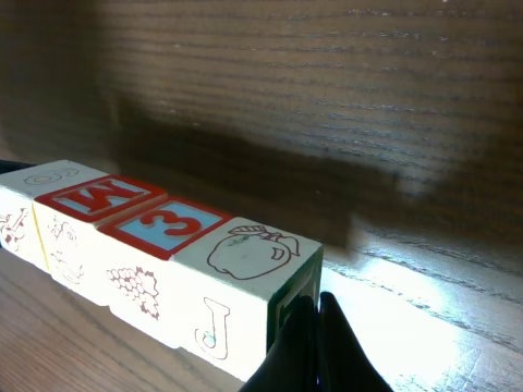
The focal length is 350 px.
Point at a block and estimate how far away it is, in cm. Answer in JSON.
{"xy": [11, 188], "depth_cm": 11.5}
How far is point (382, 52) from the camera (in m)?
0.106
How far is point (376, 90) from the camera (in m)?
0.109
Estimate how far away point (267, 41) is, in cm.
12.2
